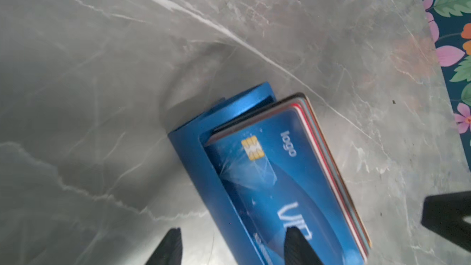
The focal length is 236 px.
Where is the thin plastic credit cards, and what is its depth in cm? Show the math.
Position in the image: (280, 185)
Edges: (240, 217), (339, 174)
Size in the image = sqrt((339 - 240)**2 + (217 - 174)**2) = 108 px
Actual size ~ 5.5 cm
Distance from the camera = focal length * actual size / size in the image = 236 * 5.5 / 108 = 12.0 cm
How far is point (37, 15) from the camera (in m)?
0.11
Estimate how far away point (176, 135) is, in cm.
12.6
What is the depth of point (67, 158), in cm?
10.6
